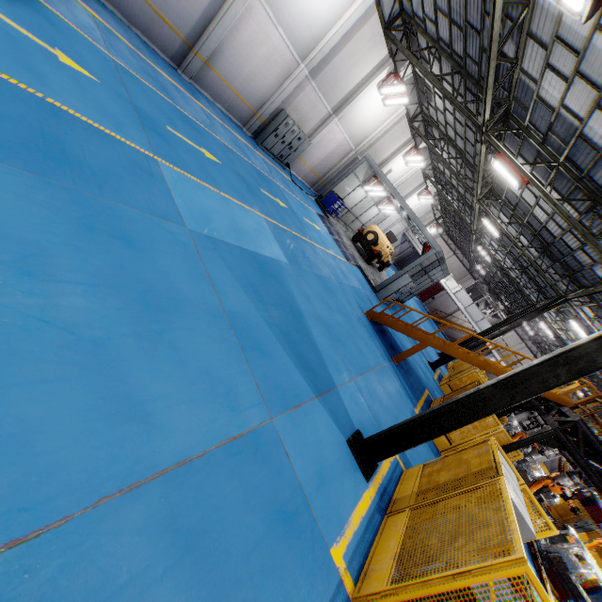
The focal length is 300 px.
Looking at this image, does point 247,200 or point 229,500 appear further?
point 247,200

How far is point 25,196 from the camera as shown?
3609 mm

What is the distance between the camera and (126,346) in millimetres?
3520

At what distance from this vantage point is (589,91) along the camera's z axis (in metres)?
8.23

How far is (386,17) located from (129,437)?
64.2 ft

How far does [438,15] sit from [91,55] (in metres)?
13.0

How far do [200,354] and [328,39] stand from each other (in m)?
16.0

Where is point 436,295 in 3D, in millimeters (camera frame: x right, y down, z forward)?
(21477, -817, 47562)

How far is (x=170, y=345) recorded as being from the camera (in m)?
4.03

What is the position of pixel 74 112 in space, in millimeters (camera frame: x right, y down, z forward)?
(-3981, -3319, 5297)

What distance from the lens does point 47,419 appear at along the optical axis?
2.56 m

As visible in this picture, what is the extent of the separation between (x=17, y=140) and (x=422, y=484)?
29.2ft

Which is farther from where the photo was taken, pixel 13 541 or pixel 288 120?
pixel 288 120

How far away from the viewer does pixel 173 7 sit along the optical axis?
10500 mm

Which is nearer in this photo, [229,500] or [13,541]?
[13,541]

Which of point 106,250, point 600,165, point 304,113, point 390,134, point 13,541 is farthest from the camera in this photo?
point 390,134

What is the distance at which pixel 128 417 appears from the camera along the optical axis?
3.09 metres

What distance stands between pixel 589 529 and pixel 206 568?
32555mm

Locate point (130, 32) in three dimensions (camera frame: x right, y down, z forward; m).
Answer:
(-5.83, -9.17, 10.27)

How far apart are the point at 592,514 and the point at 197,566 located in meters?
56.5

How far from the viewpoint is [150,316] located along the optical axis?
4.05m

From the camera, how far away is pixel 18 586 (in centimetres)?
196

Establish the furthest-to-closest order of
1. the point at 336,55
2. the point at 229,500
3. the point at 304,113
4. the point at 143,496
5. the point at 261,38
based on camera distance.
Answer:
1. the point at 304,113
2. the point at 336,55
3. the point at 261,38
4. the point at 229,500
5. the point at 143,496
